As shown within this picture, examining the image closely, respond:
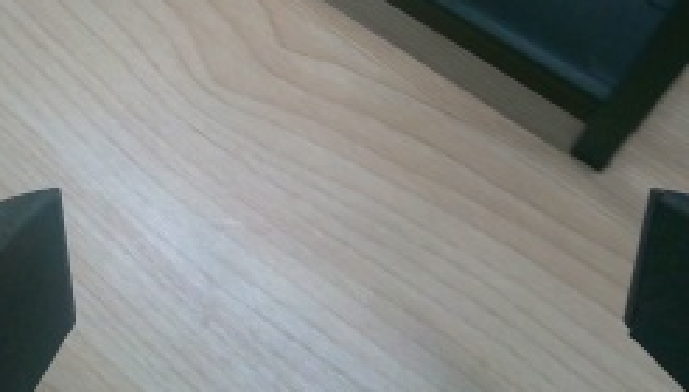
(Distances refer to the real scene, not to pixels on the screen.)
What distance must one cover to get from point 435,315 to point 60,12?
175mm

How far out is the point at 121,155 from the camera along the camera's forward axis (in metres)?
0.191

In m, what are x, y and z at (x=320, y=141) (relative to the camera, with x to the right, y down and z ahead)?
(-0.008, -0.018, 0.204)

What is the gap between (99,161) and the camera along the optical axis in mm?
188

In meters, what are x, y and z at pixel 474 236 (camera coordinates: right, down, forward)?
(0.040, 0.012, 0.193)

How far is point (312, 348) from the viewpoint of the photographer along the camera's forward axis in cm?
16.8

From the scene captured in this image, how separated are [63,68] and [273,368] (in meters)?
0.128

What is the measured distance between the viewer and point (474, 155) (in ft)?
0.687

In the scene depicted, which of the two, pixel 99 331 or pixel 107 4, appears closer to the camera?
pixel 99 331

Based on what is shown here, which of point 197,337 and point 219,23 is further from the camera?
point 219,23

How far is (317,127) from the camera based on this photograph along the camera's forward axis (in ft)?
0.681

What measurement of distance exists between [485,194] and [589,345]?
0.054 meters

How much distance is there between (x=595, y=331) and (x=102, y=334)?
0.456 ft

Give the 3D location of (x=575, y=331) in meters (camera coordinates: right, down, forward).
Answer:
(0.066, 0.039, 0.182)

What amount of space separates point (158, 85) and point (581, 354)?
0.519ft

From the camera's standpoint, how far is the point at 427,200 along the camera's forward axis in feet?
0.649

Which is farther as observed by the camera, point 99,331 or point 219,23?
point 219,23

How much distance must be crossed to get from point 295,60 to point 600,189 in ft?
0.373

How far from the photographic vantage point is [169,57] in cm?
21.5

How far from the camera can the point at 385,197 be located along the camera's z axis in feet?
0.646

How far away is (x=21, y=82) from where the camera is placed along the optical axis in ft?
0.653
